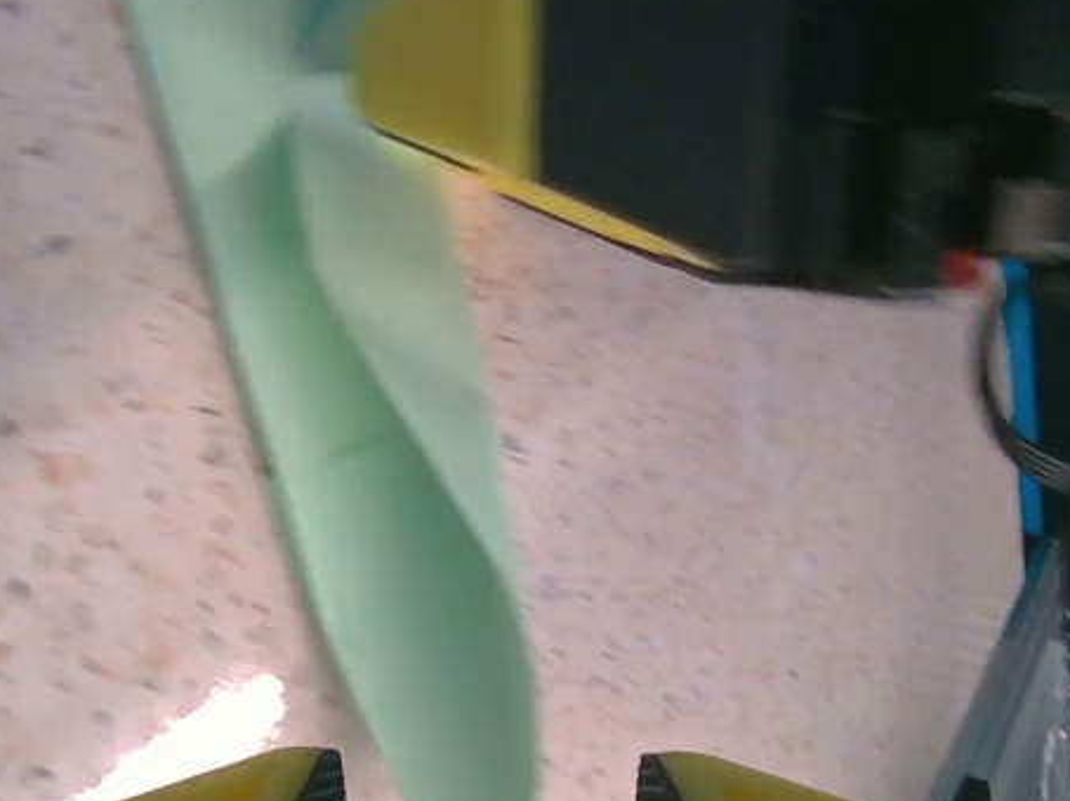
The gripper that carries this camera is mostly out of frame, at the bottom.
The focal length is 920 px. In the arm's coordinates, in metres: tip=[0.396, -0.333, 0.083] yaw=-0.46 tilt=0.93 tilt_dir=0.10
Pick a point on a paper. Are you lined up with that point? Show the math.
Paper: at (324, 239)
Spot straight below the gripper: (146, 668)
Gap right in the image ~ 0.033 m
Gap up in the image ~ 0.070 m
Image right, in the arm's axes = (cos(yaw), sin(yaw)) = (cos(-0.46), sin(-0.46)) = (0.896, -0.444)
Image up, in the arm's axes = (-sin(yaw), cos(yaw)) = (0.444, 0.896)
Move = gap right * image right + gap up * image up = 0.033 * (0.896, -0.444) + 0.070 * (0.444, 0.896) = (0.061, 0.048) m
Goal = tip + move = (0.396, -0.333) + (0.061, 0.048) = (0.457, -0.285) m
Distance to move = sqrt(0.061**2 + 0.048**2) = 0.078 m
Lined up (within 0.02 m)? 0.078 >= 0.02, so no
